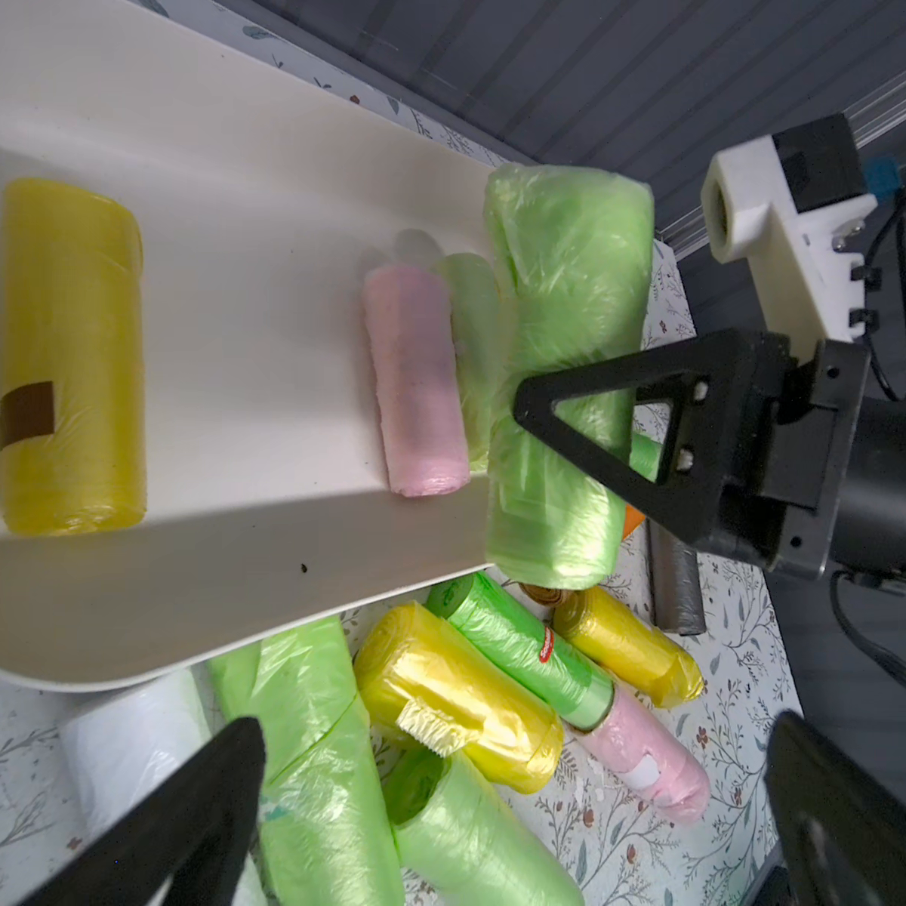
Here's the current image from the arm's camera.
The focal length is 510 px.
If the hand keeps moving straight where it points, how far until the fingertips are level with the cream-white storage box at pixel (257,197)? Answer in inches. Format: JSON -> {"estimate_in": 11.0}
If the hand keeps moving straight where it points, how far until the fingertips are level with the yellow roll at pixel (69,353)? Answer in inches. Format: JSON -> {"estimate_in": 4.9}
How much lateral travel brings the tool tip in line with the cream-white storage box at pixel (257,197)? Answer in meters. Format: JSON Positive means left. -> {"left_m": 0.154}
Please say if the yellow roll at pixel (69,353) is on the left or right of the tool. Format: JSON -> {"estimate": "left"}
